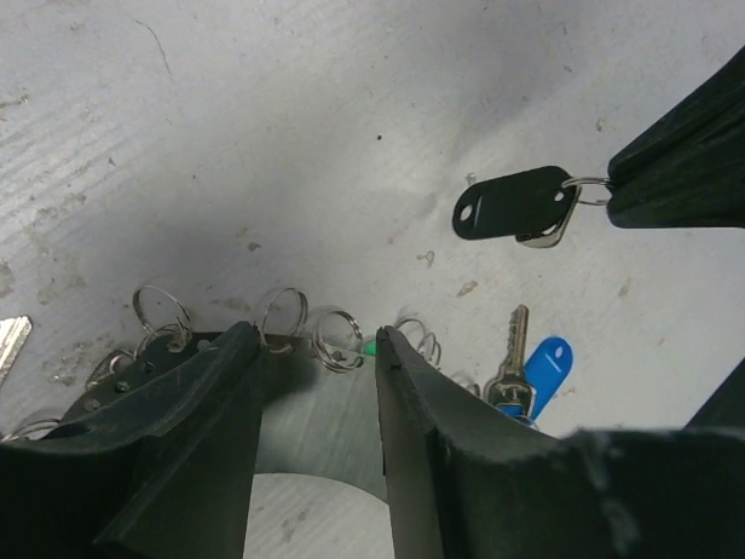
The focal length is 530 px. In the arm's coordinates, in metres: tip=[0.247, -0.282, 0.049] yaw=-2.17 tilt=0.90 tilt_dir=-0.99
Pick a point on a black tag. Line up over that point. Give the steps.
Black tag: pixel (513, 205)
Going straight down, the gripper lands at: (273, 315)
Offset right in the image ≈ 0.063 m
Offset up in the image ≈ 0.038 m
Image right, in the arm's axes = (cos(yaw), sin(yaw)) = (cos(-2.17), sin(-2.17)) = (-0.564, -0.826)
Image up, in the arm's axes = (-sin(yaw), cos(yaw)) = (0.826, -0.564)
Move = offset right · image right + offset up · image up = 0.063 · (-0.564, -0.826) + 0.038 · (0.826, -0.564) = (-0.004, -0.073) m
Goal = tip + move = (0.247, -0.282) + (-0.004, -0.073) = (0.243, -0.355) m
Length of the move = √((-0.004)² + (-0.073)²) = 0.073 m
Lined up before moving (within 0.02 m)? 0.073 ≥ 0.02, so no
